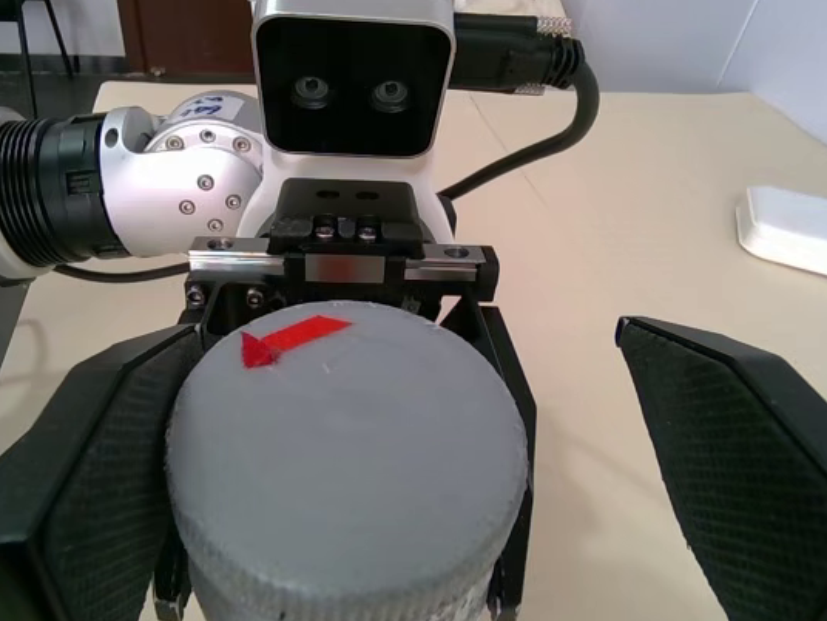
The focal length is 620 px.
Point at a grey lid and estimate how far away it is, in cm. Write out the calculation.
Pixel: (347, 476)
Opposite edges: (168, 468), (525, 468)
Span in the image = 525 - 168 = 357 px
Actual span ≈ 4.5 cm
Distance from the camera = focal length × actual span / span in the image = 620 × 4.5 / 357 = 7.8 cm
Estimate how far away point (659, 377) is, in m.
0.090
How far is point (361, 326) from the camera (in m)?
0.095
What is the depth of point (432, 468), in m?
0.075
